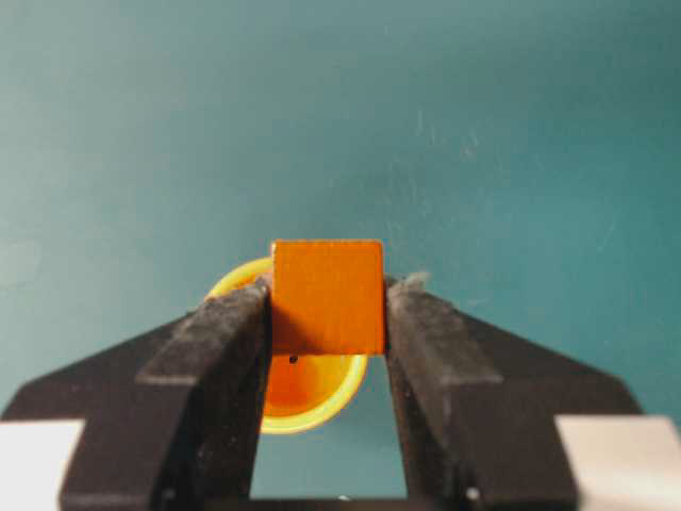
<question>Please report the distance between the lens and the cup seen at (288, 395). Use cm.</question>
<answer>The cup seen at (288, 395) sits about 28.0 centimetres away.</answer>
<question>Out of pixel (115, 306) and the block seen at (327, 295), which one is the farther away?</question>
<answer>I think pixel (115, 306).</answer>
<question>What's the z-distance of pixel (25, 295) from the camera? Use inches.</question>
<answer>11.3 inches or so.</answer>
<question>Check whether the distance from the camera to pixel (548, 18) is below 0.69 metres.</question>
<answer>Yes</answer>
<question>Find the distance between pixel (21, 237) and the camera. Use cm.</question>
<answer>About 29.1 centimetres.</answer>
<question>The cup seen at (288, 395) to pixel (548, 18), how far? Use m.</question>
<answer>0.206 metres</answer>
